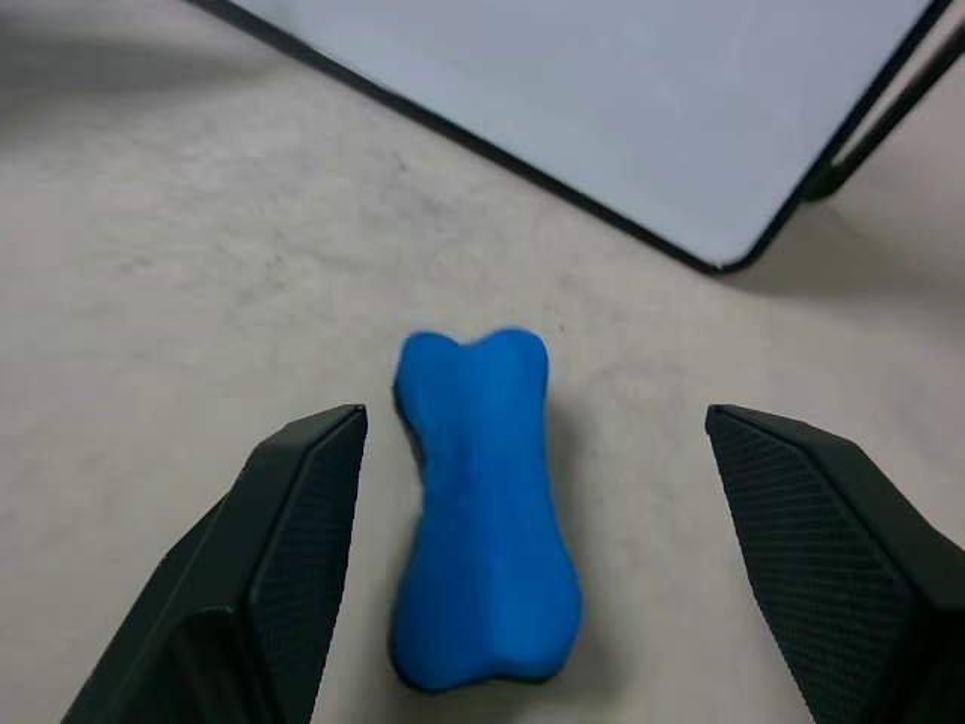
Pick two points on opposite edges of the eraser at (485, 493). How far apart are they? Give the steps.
Actual size ≈ 7.1 cm
Edges: (485, 335), (485, 679)
Apparent size = 679 - 335 = 344 px
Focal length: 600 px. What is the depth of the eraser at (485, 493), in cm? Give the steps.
Depth = focal length · actual size / apparent size = 600 · 7.1 / 344 = 12.4 cm
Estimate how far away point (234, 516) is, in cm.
6.8
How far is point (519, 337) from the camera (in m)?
0.139
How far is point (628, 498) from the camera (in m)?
0.145
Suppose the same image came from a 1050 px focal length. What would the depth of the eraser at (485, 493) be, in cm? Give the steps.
Depth = focal length · actual size / apparent size = 1050 · 7.1 / 344 = 21.7 cm
